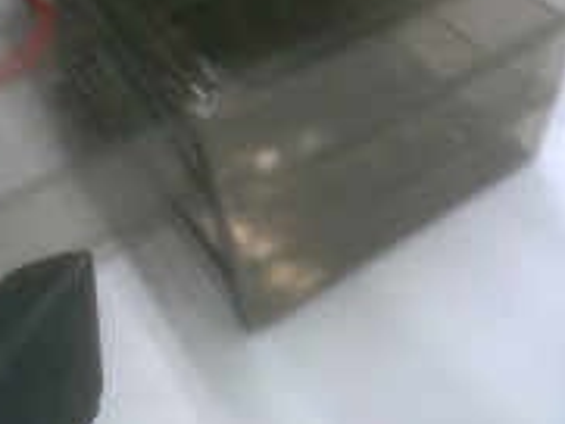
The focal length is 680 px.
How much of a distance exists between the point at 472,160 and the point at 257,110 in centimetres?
10.7

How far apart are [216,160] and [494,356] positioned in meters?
0.121

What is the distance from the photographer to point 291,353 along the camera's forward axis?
0.757 feet

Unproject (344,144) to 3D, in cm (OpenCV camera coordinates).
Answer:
(1.7, -1.8, 18.9)

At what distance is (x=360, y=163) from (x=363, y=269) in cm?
5.9

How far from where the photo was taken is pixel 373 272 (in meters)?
0.246

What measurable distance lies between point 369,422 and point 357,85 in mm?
109

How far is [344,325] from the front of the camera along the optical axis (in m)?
0.235

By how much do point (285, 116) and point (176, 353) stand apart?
10.6cm

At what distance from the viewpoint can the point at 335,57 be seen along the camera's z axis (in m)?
0.160

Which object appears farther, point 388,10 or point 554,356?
point 554,356

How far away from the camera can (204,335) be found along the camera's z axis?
237 mm

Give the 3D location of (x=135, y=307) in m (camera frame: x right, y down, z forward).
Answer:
(-0.053, 0.035, 0.245)

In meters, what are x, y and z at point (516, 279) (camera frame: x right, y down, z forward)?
(0.083, 0.024, 0.240)

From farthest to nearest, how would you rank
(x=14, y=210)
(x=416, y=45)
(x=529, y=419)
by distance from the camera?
1. (x=529, y=419)
2. (x=416, y=45)
3. (x=14, y=210)

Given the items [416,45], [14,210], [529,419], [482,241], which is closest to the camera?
[14,210]

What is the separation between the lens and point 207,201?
0.182 meters

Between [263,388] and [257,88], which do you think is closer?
[257,88]

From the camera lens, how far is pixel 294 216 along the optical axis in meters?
0.202

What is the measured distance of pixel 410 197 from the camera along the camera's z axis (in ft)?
0.767

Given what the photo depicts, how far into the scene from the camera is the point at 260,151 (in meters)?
0.171

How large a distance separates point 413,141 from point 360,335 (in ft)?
0.229

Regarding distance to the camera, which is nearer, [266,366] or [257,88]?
[257,88]
